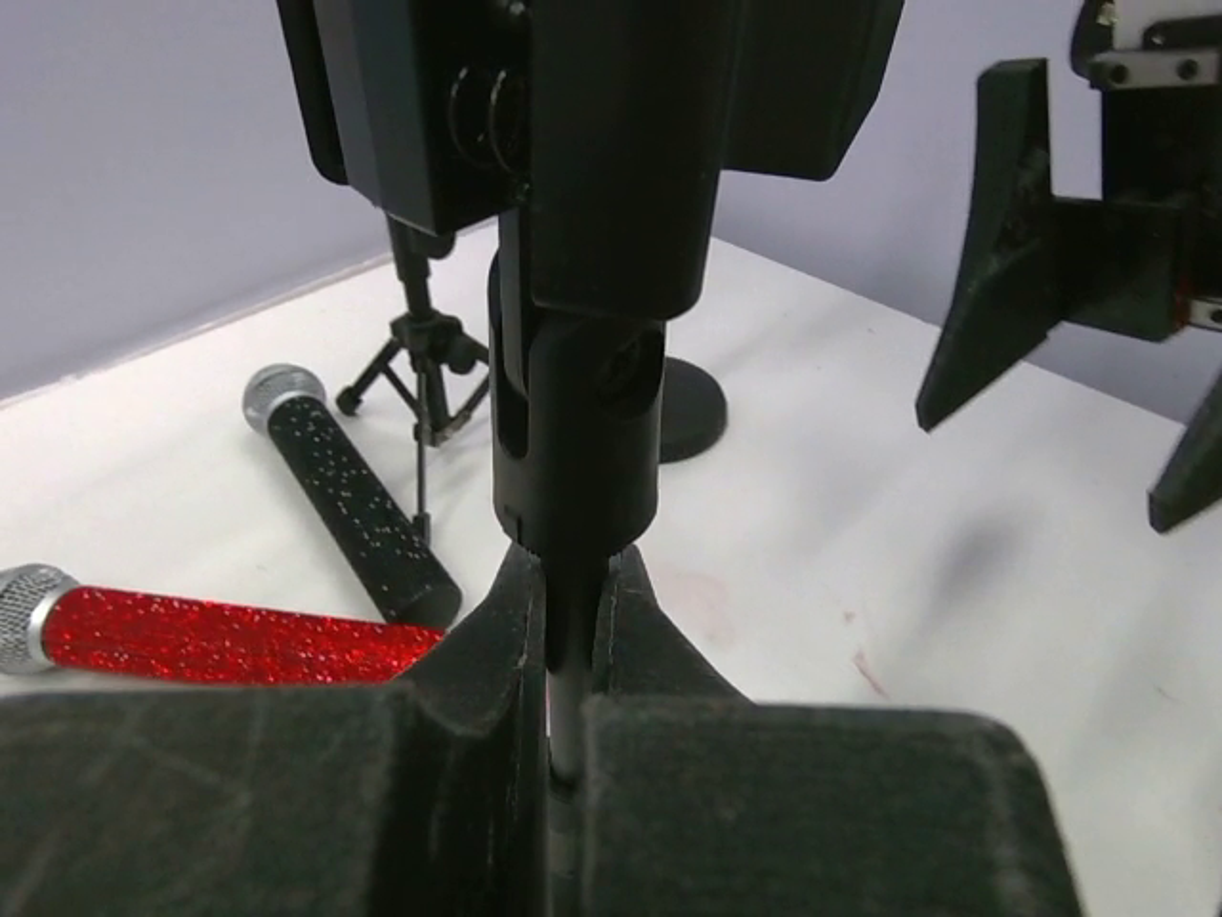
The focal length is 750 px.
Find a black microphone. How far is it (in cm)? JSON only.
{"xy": [396, 568], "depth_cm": 37.4}
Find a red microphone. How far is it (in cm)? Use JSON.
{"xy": [62, 621], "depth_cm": 33.8}
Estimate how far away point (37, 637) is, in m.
0.337
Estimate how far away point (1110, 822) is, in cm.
31.9
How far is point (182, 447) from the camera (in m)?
0.491
